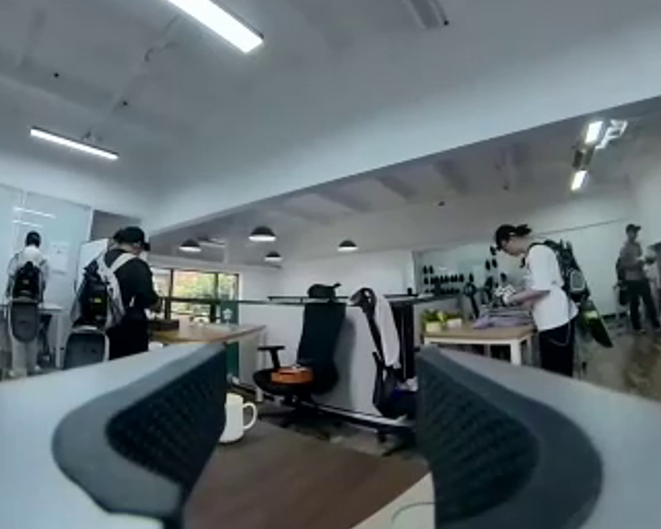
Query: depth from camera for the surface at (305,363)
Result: approximately 2.5 m
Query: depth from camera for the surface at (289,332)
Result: approximately 3.0 m
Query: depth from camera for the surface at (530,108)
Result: approximately 1.9 m
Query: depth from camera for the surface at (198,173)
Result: approximately 4.4 m
